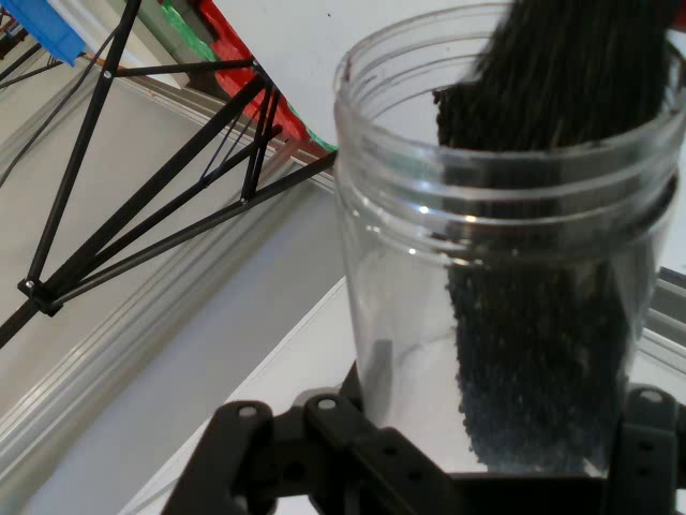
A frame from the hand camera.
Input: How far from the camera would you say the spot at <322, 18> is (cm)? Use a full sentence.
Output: From the viewpoint of this photo, the spot at <322, 18> is 53.7 centimeters away.
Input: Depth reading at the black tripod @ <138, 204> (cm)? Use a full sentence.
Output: The image puts the black tripod @ <138, 204> at a depth of 89.3 centimeters.
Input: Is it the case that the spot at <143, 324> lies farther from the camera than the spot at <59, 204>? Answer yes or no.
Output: Yes.
